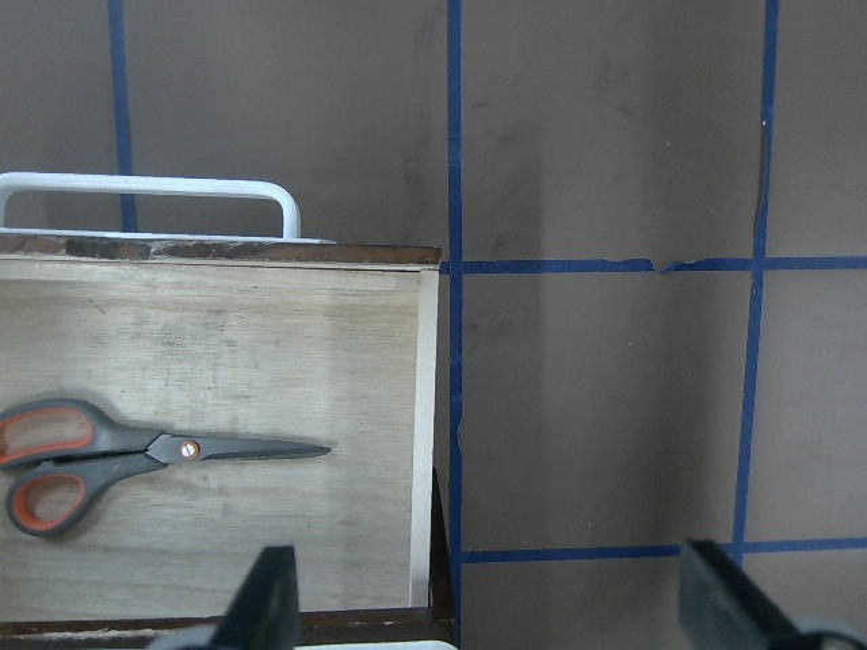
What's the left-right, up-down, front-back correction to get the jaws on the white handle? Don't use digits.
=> left: twenty-three centimetres / up: twelve centimetres / forward: eighteen centimetres
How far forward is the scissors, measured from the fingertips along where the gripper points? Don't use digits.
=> twenty centimetres
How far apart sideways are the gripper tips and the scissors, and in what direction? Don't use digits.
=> left: twenty-one centimetres
